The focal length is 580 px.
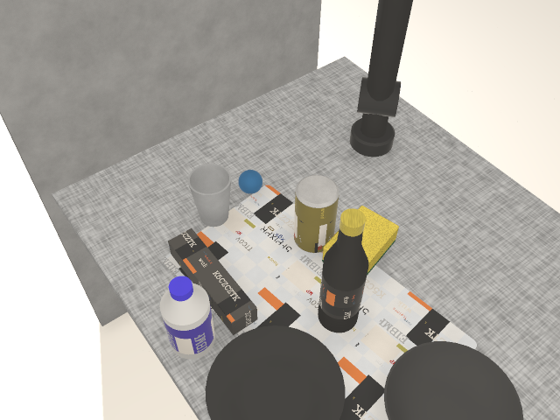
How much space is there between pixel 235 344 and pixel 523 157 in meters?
1.494

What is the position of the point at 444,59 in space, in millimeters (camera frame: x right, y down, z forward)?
(661, -605, 2325)

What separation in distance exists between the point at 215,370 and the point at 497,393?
38.1 centimetres

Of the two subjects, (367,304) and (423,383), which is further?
(367,304)

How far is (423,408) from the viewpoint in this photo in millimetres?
778

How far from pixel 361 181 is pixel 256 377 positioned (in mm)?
415

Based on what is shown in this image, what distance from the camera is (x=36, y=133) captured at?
3.451 ft

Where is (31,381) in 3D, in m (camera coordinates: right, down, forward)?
(-0.622, 0.429, 1.456)

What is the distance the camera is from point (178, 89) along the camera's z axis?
1194 mm

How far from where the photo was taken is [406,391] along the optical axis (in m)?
0.787

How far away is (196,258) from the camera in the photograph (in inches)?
35.14

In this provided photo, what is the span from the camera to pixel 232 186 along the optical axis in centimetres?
103.9

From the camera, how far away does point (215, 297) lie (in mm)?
849

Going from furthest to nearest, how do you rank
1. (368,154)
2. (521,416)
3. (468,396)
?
(368,154) > (468,396) > (521,416)

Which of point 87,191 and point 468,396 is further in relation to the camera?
point 87,191

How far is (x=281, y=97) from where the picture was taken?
1.199m

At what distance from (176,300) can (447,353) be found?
0.381m
